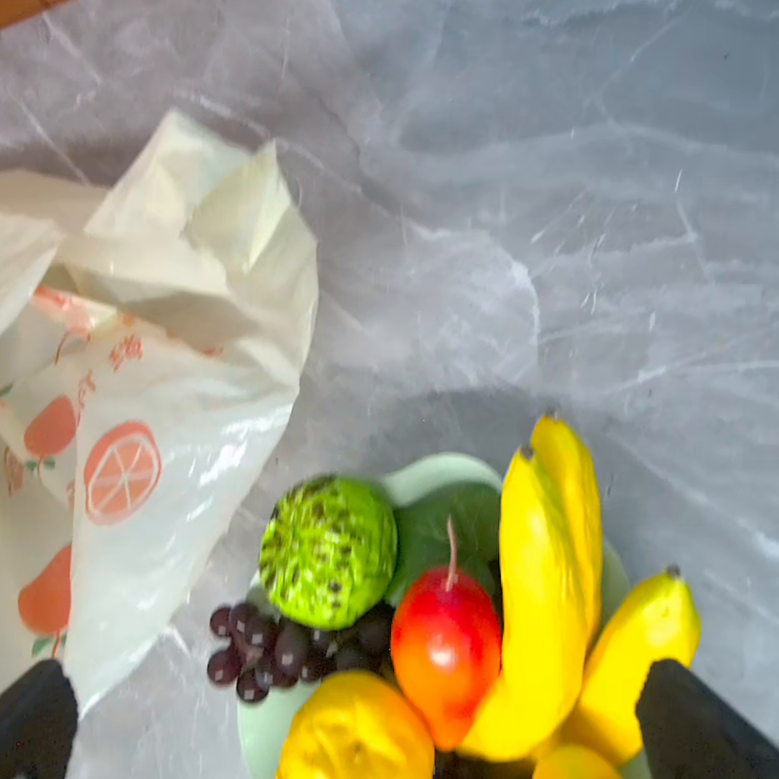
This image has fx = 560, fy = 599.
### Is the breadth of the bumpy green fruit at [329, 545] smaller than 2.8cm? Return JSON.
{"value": false}

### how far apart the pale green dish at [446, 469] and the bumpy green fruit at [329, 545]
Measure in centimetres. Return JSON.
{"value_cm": 7.9}

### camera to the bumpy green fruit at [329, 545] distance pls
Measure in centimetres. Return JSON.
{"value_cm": 26.3}

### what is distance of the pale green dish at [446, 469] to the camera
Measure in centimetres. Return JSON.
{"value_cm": 30.6}

